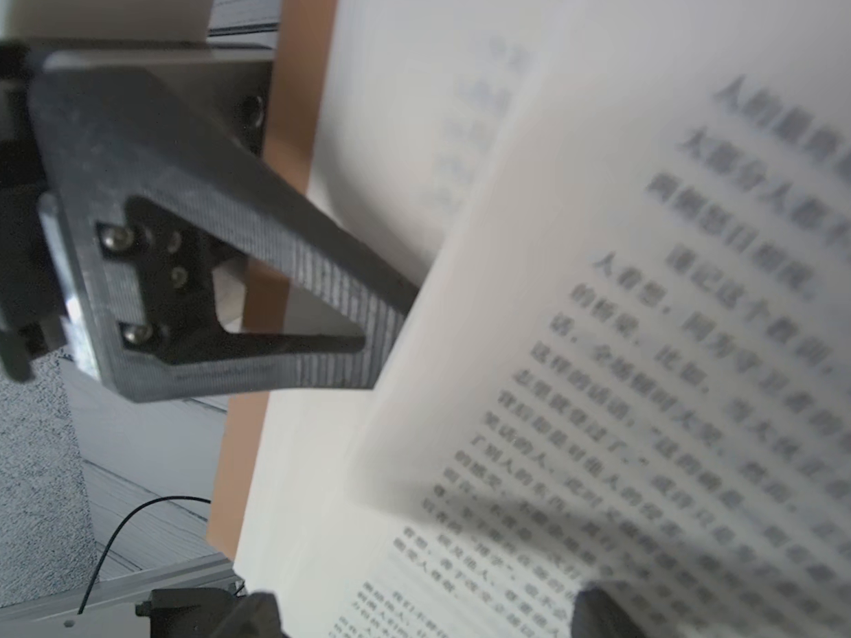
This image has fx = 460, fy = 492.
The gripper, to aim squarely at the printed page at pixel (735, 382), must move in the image up.
